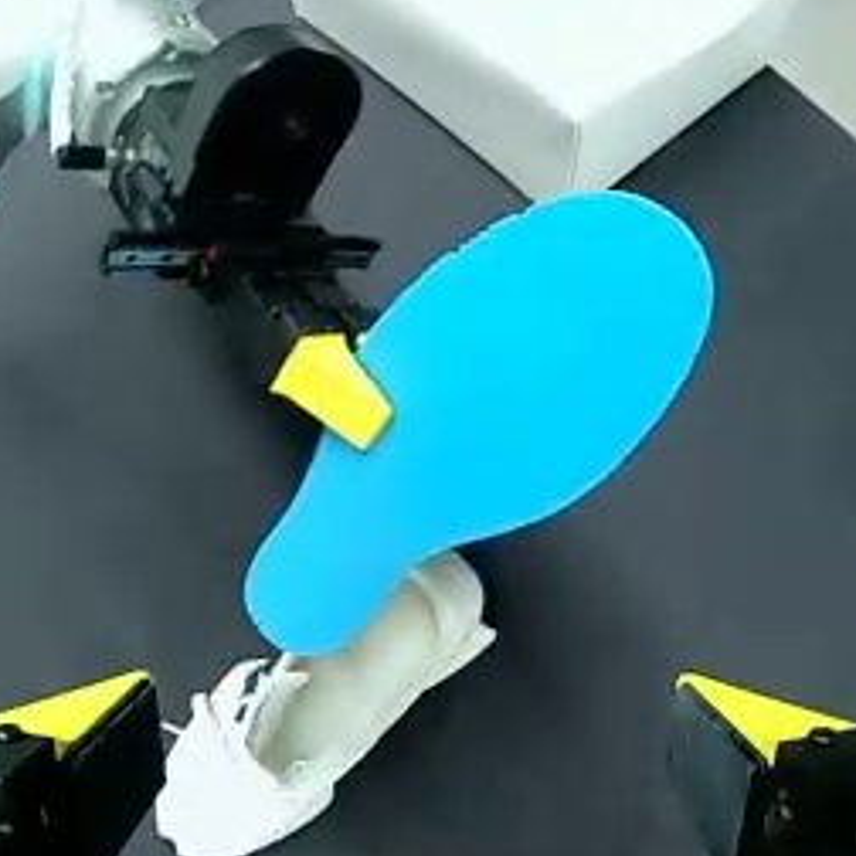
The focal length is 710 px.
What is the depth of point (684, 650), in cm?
46.6
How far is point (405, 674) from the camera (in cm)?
40.1
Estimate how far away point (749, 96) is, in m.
0.578
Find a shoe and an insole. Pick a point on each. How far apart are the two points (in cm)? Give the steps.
Shoe: at (280, 732), depth: about 38.7 cm
Insole: at (528, 358), depth: about 21.4 cm
Difference in the image plane: about 22.9 cm
Depth difference = 38.7 - 21.4 = 17.3 cm
Straight-line distance = sqrt(difference in the image plane^2 + depth difference^2) = sqrt(22.9^2 + 17.3^2) = 28.7 cm
